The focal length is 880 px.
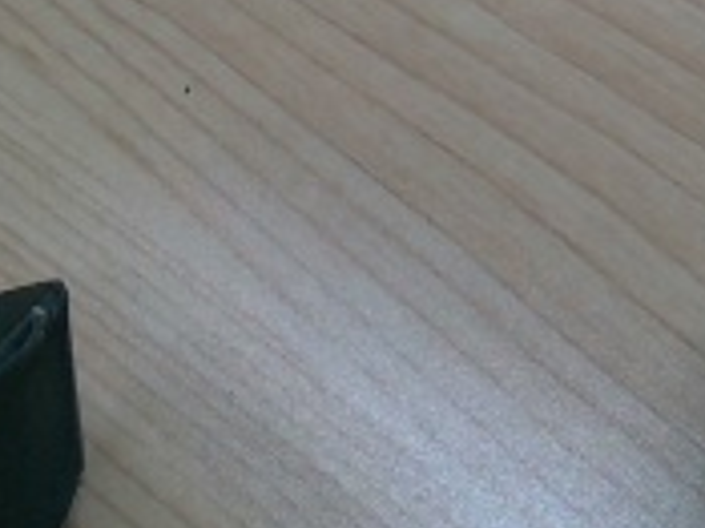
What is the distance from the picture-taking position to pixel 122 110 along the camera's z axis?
0.126 meters

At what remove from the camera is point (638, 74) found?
12.8 centimetres

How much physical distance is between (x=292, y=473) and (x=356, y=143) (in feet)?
0.155

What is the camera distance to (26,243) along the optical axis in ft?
0.380

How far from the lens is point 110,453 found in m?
0.102

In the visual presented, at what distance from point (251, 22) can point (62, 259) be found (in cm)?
4.7

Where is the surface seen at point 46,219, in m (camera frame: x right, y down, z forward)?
(-0.041, -0.006, 0.118)

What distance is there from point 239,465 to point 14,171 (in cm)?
5.3

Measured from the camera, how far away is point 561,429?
103mm

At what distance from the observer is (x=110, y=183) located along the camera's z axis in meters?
0.120

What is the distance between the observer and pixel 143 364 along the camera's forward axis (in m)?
0.107

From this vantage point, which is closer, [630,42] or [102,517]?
[102,517]

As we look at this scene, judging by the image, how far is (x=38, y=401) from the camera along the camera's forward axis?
0.079m

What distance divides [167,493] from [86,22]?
0.246 feet

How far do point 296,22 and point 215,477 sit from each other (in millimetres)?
70

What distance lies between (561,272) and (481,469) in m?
0.028

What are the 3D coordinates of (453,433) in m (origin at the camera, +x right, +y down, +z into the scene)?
(0.012, 0.020, 0.103)

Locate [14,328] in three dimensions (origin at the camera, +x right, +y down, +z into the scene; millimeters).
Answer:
(-30, 6, 78)

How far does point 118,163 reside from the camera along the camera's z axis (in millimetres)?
122

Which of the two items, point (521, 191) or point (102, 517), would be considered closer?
point (102, 517)
